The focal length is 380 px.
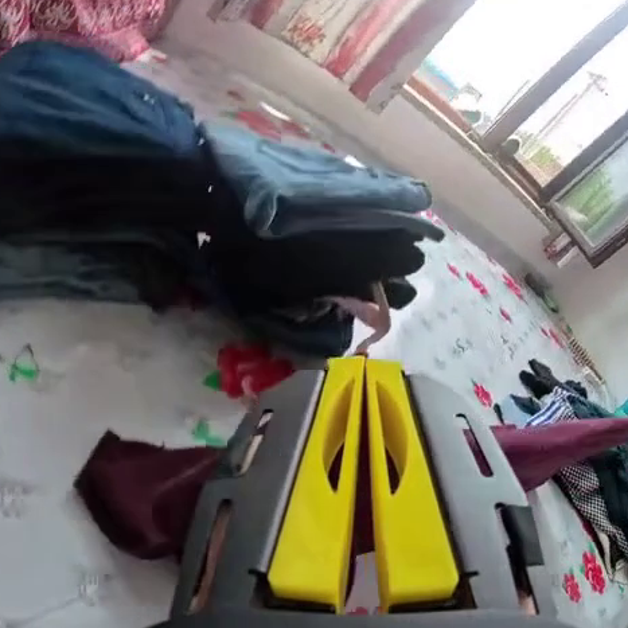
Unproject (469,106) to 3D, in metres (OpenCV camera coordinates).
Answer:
(0.820, -1.183, 1.837)

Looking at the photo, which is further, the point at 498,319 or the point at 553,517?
the point at 498,319

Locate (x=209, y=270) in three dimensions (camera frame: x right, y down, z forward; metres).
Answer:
(-0.162, -0.068, 0.579)

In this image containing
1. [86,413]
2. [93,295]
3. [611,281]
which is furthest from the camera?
[611,281]

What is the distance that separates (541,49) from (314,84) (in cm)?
130.8

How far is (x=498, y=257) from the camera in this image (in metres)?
2.082

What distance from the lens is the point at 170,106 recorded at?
558 mm

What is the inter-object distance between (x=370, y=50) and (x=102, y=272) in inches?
56.20

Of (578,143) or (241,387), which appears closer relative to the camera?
(241,387)

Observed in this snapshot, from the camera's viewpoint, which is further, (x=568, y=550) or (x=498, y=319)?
(x=498, y=319)

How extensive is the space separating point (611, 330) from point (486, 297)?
1.100 metres

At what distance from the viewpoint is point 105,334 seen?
0.494m

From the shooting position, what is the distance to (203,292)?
0.598 m

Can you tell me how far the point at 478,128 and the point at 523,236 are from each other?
0.698 meters

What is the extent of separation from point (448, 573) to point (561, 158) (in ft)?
8.776

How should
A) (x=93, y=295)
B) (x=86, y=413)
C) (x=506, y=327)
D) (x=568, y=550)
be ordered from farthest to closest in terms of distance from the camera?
(x=506, y=327) > (x=568, y=550) > (x=93, y=295) > (x=86, y=413)

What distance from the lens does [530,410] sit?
996 millimetres

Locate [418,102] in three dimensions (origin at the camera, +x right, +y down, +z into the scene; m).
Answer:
(0.453, -0.999, 1.588)

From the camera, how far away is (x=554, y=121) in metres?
1.826

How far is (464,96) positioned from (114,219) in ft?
6.614

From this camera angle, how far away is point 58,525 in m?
0.310

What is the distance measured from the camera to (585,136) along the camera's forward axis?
1846 mm

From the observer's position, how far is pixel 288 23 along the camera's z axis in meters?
1.318
